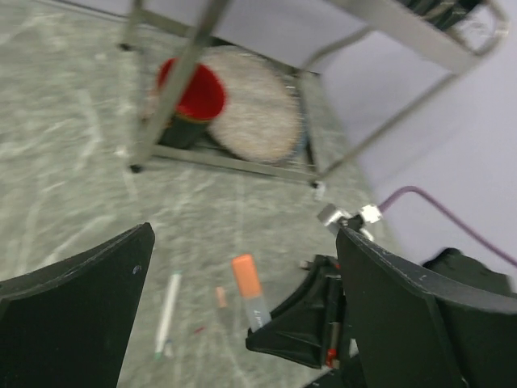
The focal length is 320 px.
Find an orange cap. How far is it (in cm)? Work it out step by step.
Pixel: (243, 264)
Edges: (240, 256), (252, 296)
Span in pixels = √((252 - 240)² + (296 - 256)²) = 42 px
True span ≈ 4.4 cm
Distance from the camera = focal length · true span / span in pixels = 320 · 4.4 / 42 = 33.5 cm
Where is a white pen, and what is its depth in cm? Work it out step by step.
Pixel: (167, 310)
Edges: (158, 357), (176, 271)
Span in pixels = √((176 - 158)² + (357 - 271)²) = 88 px
True span ≈ 10.9 cm
Distance from the camera = focal length · true span / span in pixels = 320 · 10.9 / 88 = 39.6 cm
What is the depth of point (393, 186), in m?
0.828
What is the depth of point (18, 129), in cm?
42.3
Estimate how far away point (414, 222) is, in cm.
79.1
